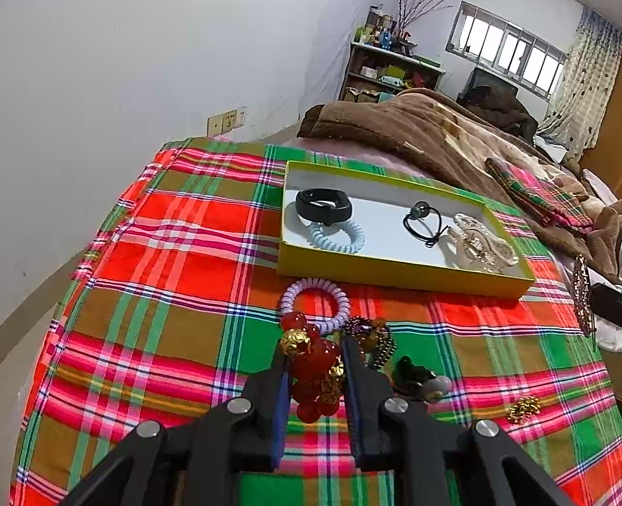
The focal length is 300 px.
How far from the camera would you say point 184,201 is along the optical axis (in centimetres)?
29.1

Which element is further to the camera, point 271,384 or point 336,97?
point 336,97

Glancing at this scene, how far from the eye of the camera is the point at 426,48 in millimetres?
1999

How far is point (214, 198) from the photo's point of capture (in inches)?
12.01

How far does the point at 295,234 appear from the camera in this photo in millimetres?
284

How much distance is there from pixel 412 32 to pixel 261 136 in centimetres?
177.1

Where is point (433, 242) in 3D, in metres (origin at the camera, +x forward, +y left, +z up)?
(0.317, -0.136, 0.013)

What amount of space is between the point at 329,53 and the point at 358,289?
1.96 meters

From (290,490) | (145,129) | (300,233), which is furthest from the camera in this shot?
(145,129)

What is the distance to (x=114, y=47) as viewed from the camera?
520 mm

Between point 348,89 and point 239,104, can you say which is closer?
point 239,104

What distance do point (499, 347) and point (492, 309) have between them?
4.5cm

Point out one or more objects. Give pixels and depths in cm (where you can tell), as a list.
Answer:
- black band [325, 204]
- black elastic [425, 220]: 35.4 cm
- plaid cloth [182, 276]: 22.1 cm
- dark bead bracelet [372, 337]
- red bead bracelet [312, 374]
- lilac coil tie [314, 302]

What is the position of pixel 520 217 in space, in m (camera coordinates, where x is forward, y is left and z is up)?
(0.448, -0.378, 0.070)

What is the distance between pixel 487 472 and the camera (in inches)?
1.78

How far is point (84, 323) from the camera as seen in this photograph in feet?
0.55

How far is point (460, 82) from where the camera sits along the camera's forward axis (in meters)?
2.05

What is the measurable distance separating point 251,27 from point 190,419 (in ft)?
4.30
